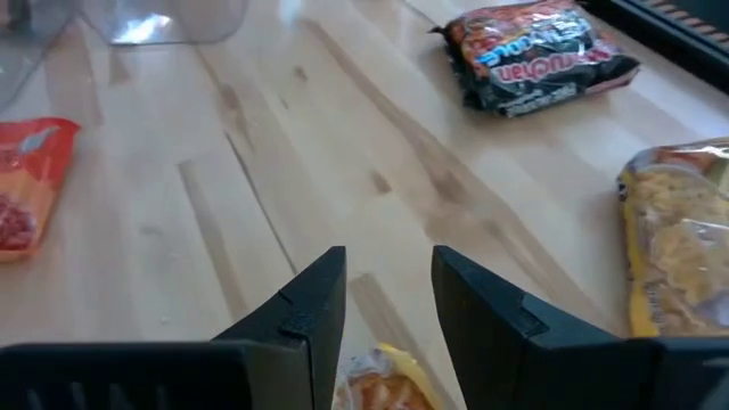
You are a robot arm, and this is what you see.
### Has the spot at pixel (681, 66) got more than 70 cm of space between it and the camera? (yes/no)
no

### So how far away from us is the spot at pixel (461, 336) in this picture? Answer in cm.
9 cm

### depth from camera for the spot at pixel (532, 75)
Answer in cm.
27 cm

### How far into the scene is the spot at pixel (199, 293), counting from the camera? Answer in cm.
23 cm

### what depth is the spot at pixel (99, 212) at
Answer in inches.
11 in

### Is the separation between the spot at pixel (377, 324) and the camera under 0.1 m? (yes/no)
no

